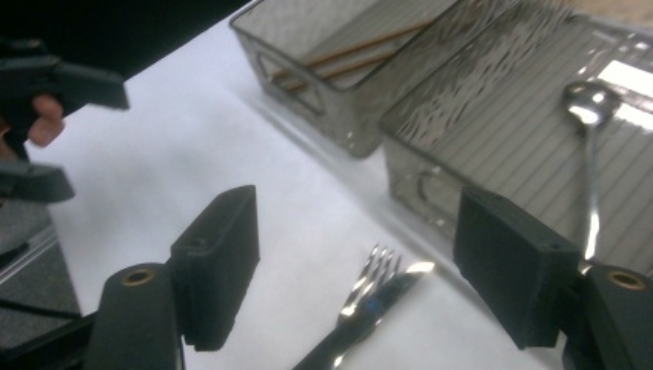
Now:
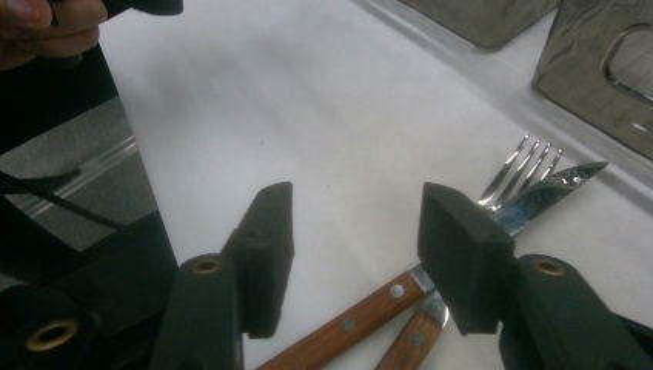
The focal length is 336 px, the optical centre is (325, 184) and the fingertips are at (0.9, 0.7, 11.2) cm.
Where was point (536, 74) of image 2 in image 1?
[391, 182]
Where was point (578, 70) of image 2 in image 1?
[409, 188]
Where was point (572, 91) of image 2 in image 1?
[412, 201]
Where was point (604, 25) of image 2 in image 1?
[408, 162]
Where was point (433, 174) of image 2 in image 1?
[314, 278]
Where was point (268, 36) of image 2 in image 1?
[183, 146]
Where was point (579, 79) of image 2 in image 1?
[412, 194]
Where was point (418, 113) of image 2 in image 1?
[304, 219]
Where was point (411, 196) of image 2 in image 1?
[300, 299]
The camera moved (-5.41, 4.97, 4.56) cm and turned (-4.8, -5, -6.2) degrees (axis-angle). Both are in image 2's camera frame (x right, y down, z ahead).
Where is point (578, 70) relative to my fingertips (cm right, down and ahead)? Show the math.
Match in image 1: (409, 188)
Lens distortion: small
Without the rotation = (409, 188) rotated by (4.8, 5, 6.2) degrees = (442, 171)
Parallax in x = 442 − 578 = -136 px
Pixels from centre = 442 − 325 = 117 px
Depth = (focal length × move right − pixels from centre × move ahead) / parallax = (336 × (-5.41) − 117 × 4.56) / (-136) = (-1817.76 − 533.52) / (-136) = -2351.28 / (-136) = 17.3 cm
Right of the camera = (x − centre x) × depth / focal length = (578 − 325) × 17.3 / 336 = 13.0 cm
Down from the camera = (y − centre y) × depth / focal length = (70 − 184) × 17.3 / 336 = -5.9 cm
Offset = (right, down, depth) − fingertips = (13.0, -5.9, 17.3) − (0.9, 0.7, 11.2) = (12.1, -6.6, 6.1) cm
Between the fingers? no
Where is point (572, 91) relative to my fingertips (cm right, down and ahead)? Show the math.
Match in image 1: (412, 201)
Lens distortion: small
Without the rotation = (412, 201) rotated by (4.8, 5, 6.2) degrees = (443, 184)
Parallax in x = 443 − 572 = -129 px
Pixels from centre = 443 − 325 = 118 px
Depth = (focal length × move right − pixels from centre × move ahead) / parallax = (336 × (-5.41) − 118 × 4.56) / (-129) = (-1817.76 − 538.08) / (-129) = -2355.84 / (-129) = 18.3 cm
Right of the camera ≈ 13.6 cm
Down from the camera ≈ -5.1 cm
Offset = (right, down, depth) − fingertips = (13.6, -5.1, 18.3) − (0.9, 0.7, 11.2) = (12.7, -5.8, 7.1) cm
Between the fingers? no
